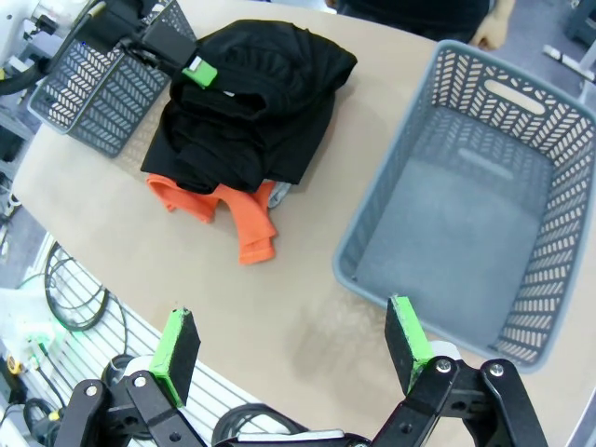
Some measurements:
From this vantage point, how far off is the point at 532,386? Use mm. Somewhere near 326 mm.
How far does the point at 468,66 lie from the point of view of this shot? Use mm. About 336 mm from the camera.
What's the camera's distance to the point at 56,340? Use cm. 63.7 cm.
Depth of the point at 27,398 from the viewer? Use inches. Its depth is about 25.1 in.
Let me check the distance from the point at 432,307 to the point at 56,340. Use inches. Around 31.5 in.
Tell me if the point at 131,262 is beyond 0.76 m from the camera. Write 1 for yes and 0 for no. 0
